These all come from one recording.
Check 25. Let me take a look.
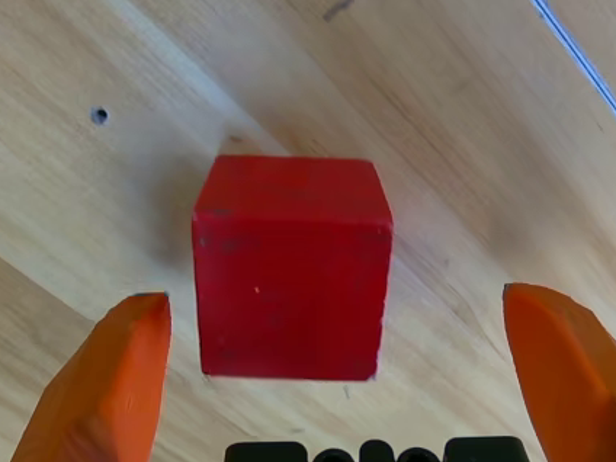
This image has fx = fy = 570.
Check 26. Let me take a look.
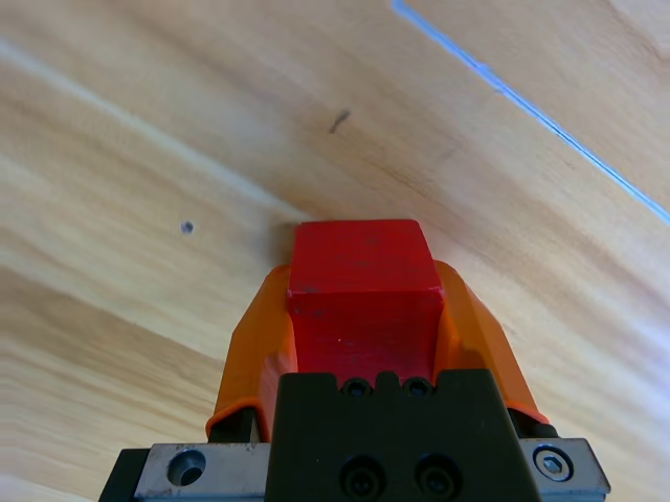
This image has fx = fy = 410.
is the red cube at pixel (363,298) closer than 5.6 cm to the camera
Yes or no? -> No
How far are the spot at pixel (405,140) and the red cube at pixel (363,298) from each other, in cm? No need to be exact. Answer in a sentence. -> The Euclidean distance from the spot at pixel (405,140) to the red cube at pixel (363,298) measures 5 cm.
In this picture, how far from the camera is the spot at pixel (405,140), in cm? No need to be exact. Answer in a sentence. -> In this image, the depth of the spot at pixel (405,140) is roughly 13 cm.
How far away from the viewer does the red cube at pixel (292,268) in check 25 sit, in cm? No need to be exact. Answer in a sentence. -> The red cube at pixel (292,268) in check 25 appears at a camera distance of 12 cm.
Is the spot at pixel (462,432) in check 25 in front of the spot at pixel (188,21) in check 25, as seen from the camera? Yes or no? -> No
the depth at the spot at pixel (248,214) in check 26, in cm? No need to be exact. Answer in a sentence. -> The spot at pixel (248,214) in check 26 sits 14 cm from the camera.
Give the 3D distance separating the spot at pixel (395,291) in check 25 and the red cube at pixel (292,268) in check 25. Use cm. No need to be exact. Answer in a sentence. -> Between the spot at pixel (395,291) in check 25 and the red cube at pixel (292,268) in check 25, the distance is 6 cm.
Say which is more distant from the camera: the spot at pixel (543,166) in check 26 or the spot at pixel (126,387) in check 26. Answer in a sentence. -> Seen from the camera, of the spot at pixel (543,166) in check 26 and the spot at pixel (126,387) in check 26 the further one is the spot at pixel (126,387) in check 26.
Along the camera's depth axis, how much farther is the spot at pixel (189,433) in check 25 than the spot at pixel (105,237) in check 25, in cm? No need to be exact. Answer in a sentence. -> Along the depth axis, the spot at pixel (189,433) in check 25 lies beyond the spot at pixel (105,237) in check 25 by 3 cm.
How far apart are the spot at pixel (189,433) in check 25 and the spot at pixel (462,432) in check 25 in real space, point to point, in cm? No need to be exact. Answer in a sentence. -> The distance from the spot at pixel (189,433) in check 25 to the spot at pixel (462,432) in check 25 is 9 cm.
